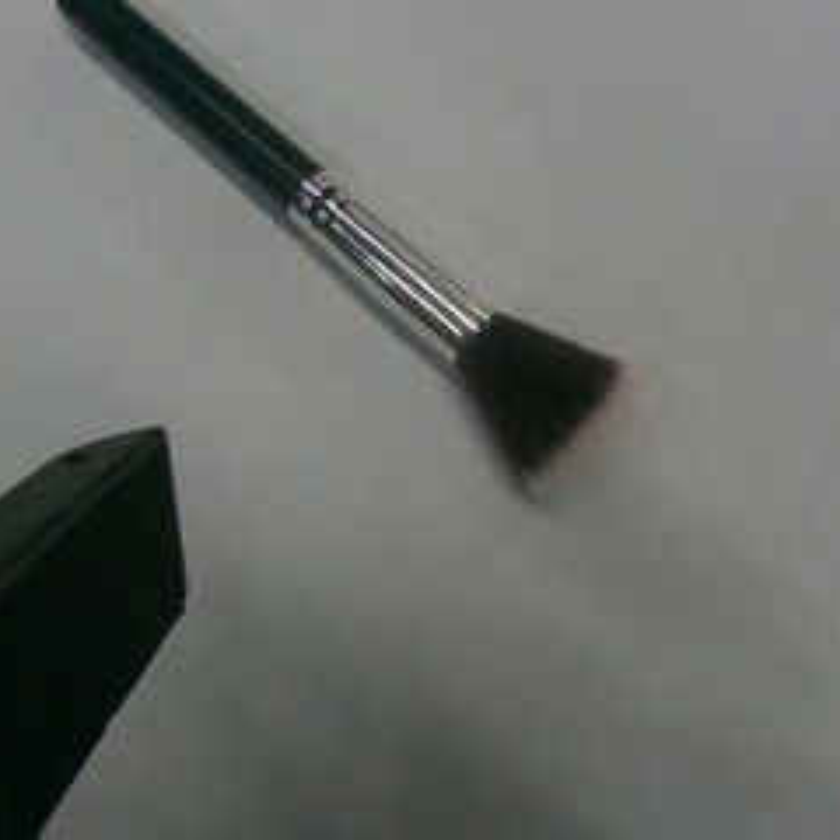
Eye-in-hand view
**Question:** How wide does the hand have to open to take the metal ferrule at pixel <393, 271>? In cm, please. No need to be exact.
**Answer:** Around 1 centimetre.

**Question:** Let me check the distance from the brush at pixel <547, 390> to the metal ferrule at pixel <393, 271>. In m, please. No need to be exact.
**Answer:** Around 0.04 metres.

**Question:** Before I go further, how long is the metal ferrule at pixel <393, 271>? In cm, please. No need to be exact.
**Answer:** Around 5 centimetres.

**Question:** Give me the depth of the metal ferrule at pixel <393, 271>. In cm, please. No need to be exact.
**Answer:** Around 15 centimetres.

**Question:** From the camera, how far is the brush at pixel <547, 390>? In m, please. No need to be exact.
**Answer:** Around 0.14 metres.

